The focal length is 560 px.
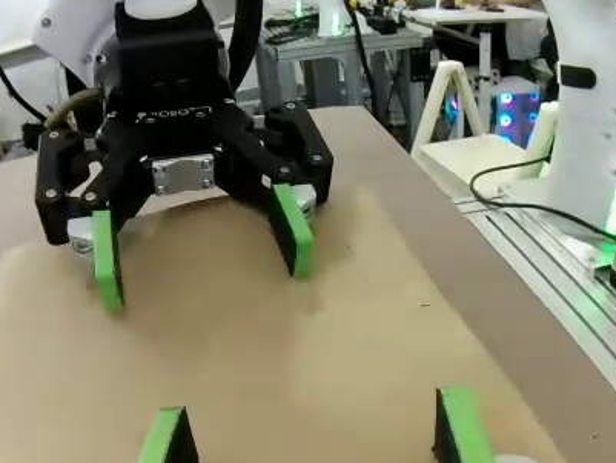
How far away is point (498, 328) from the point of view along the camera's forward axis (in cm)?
31.8

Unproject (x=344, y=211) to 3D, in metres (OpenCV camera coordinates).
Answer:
(0.019, -0.010, 0.279)

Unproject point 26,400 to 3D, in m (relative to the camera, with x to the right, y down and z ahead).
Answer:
(-0.102, 0.060, 0.177)

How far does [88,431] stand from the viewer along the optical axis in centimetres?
16.4

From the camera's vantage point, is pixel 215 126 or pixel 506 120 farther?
pixel 506 120

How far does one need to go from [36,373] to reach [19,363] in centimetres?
1.2

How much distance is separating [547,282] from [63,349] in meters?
0.52

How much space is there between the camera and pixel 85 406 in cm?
17.4

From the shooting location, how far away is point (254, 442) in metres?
0.16

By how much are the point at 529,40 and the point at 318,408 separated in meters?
2.59

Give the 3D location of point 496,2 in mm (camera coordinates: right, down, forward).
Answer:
(823, -1013, 2213)

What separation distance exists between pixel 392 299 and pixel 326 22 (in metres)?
2.14

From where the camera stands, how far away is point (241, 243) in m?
0.26

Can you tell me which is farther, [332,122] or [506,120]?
[506,120]

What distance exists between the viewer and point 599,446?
0.23m

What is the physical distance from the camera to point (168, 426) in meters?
0.14

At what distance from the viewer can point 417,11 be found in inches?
89.73

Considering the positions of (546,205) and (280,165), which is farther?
(546,205)

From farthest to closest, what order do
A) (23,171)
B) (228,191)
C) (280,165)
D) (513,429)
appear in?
(23,171), (228,191), (280,165), (513,429)

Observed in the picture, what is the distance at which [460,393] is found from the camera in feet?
0.46

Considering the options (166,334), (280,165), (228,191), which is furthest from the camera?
(228,191)

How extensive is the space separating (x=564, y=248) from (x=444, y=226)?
0.28 meters

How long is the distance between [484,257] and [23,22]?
156.02 inches
